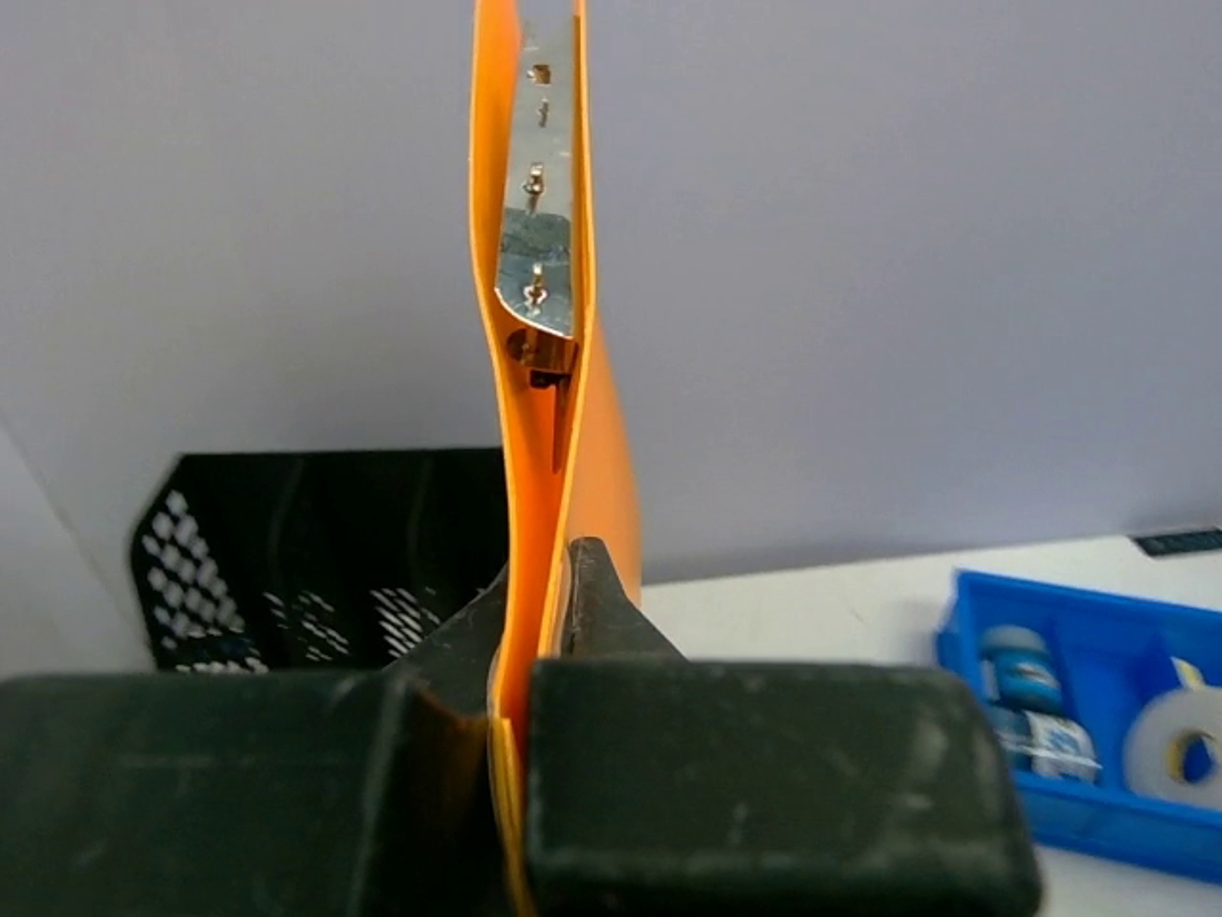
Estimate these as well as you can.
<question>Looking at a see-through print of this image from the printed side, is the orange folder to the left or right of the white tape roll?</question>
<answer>Left</answer>
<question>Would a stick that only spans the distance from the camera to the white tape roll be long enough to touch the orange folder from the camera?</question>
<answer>Yes</answer>
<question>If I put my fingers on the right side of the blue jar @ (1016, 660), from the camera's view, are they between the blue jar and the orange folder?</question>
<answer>No</answer>
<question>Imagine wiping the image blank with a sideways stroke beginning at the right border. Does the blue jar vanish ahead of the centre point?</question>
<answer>Yes</answer>
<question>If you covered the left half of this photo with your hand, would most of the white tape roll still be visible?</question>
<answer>Yes</answer>
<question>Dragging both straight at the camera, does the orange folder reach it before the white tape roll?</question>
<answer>Yes</answer>
